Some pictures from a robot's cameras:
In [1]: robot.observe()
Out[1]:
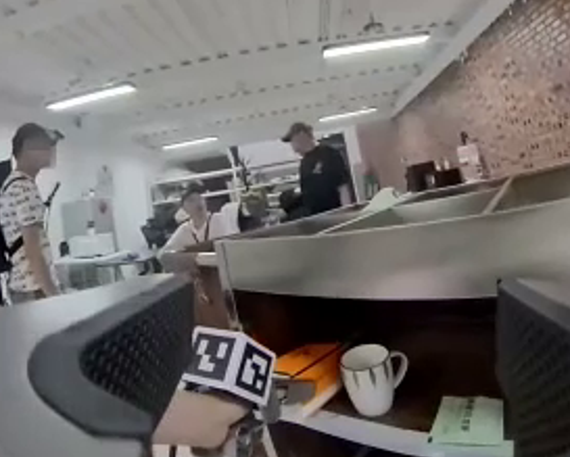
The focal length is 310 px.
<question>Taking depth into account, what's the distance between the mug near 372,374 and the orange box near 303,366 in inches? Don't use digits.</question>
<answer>six inches</answer>
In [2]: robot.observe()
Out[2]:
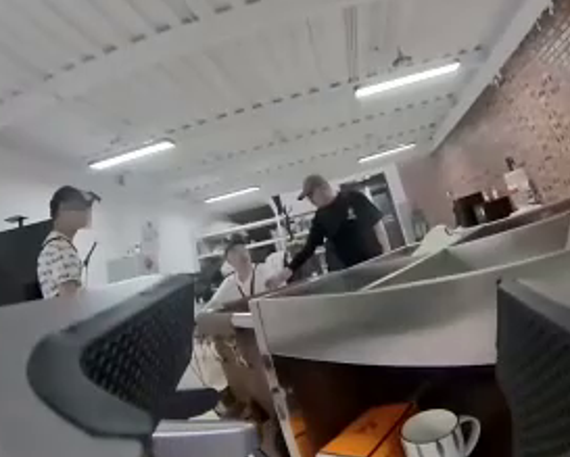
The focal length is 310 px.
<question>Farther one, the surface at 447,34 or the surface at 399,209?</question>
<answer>the surface at 399,209</answer>
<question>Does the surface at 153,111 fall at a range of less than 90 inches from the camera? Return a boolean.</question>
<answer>false</answer>
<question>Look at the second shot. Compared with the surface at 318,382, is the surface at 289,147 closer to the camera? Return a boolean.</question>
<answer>false</answer>
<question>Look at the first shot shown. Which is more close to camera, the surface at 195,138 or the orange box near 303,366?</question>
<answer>the orange box near 303,366</answer>
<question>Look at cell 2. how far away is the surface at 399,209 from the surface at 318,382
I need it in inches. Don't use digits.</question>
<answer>one hundred seventy-nine inches</answer>
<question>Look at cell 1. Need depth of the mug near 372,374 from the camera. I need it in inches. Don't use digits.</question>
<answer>eighteen inches</answer>
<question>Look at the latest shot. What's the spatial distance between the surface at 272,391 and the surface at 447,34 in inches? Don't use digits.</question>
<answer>one hundred forty-five inches</answer>
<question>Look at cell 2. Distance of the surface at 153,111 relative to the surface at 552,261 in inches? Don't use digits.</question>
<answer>one hundred fifty-five inches</answer>
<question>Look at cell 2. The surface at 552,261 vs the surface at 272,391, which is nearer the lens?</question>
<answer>the surface at 552,261</answer>
